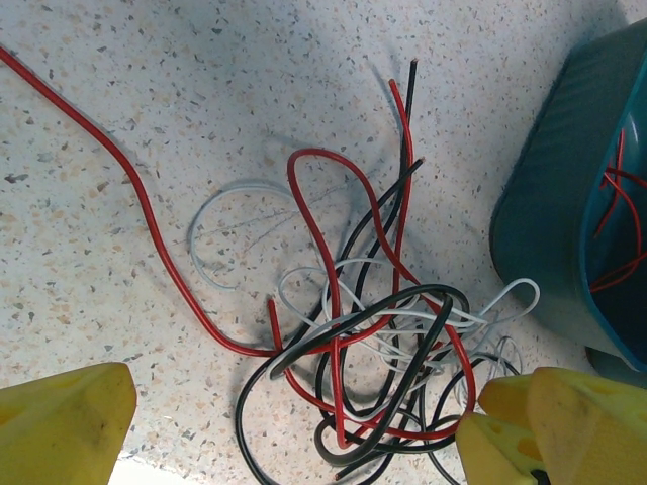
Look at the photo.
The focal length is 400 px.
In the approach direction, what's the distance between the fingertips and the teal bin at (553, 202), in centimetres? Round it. 15
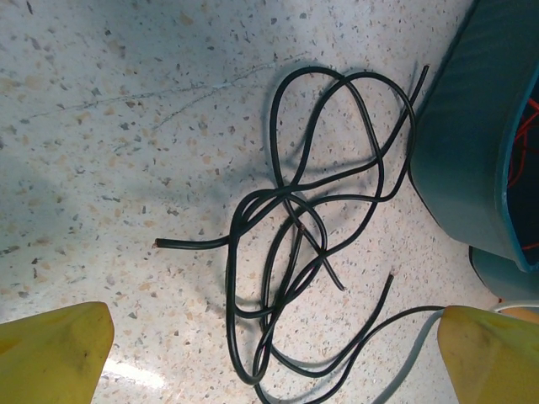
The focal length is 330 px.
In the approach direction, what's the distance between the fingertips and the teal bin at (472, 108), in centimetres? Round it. 13
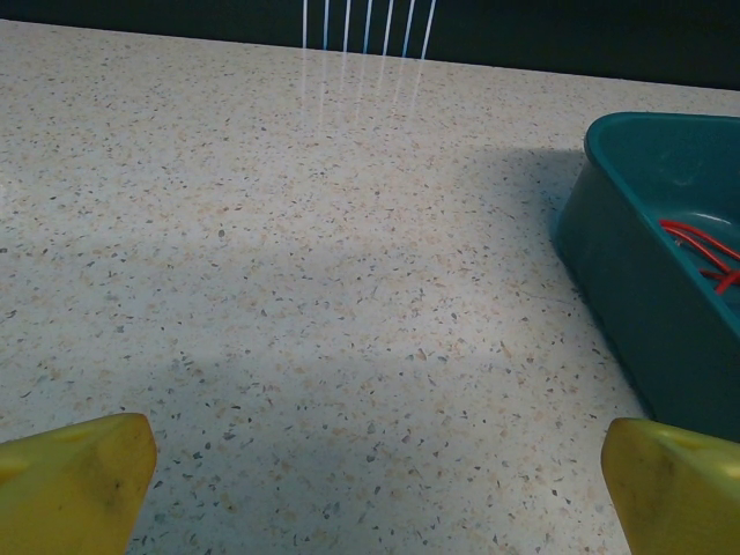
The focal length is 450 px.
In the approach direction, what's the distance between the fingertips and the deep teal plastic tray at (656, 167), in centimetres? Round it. 20
